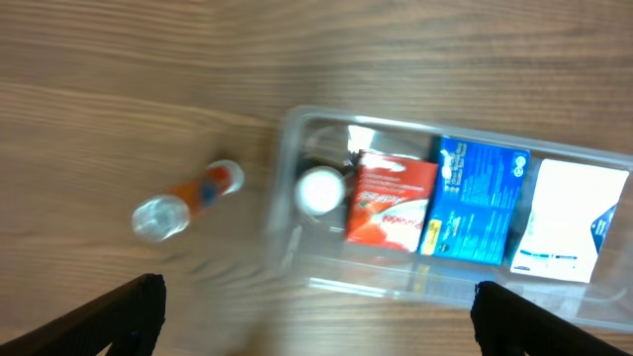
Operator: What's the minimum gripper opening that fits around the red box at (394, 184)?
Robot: Something like 2.7 inches.
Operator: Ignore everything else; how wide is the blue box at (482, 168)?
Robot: 2.9 inches or so.
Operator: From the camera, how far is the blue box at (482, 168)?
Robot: Its depth is about 11.6 inches.
